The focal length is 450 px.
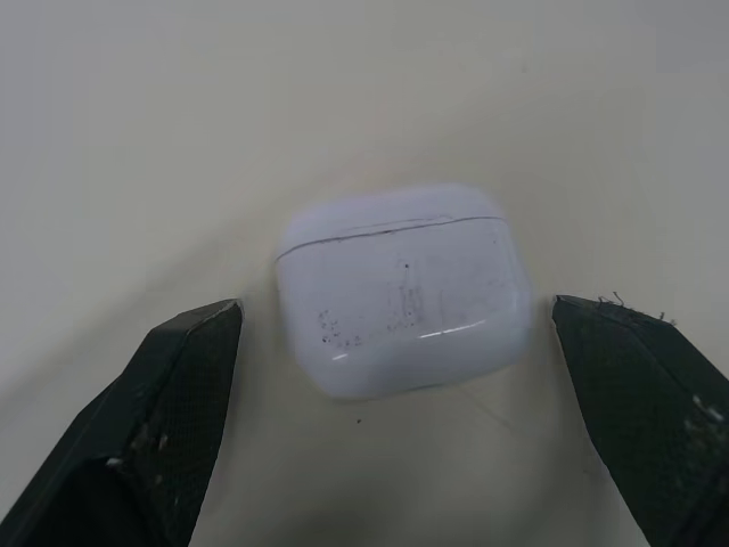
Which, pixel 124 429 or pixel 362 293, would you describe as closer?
pixel 124 429

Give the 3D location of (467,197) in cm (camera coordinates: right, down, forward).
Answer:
(2.3, -1.7, 9.9)

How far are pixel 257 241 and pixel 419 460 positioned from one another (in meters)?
0.06

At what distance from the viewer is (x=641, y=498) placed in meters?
0.07

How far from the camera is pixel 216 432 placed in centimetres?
8.1

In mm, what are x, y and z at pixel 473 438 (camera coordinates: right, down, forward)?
(23, 34, 94)

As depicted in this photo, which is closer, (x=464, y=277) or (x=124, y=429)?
(x=124, y=429)

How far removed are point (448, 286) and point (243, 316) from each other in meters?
0.05

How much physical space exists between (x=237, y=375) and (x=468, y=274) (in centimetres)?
5.4

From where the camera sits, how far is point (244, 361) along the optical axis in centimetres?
9.8

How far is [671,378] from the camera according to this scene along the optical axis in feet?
0.21

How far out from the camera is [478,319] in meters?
0.09

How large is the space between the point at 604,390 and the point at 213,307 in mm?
74

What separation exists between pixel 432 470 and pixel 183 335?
5.6 cm

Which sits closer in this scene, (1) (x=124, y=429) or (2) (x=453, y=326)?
(1) (x=124, y=429)

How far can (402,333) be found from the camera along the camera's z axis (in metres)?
0.09

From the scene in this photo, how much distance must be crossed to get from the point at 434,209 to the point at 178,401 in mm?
61

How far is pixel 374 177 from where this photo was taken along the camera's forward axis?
112 millimetres

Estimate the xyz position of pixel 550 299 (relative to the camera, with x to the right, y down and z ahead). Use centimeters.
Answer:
(4.2, 0.5, 10.1)

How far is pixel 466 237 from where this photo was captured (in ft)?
0.30

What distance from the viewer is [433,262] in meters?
0.09
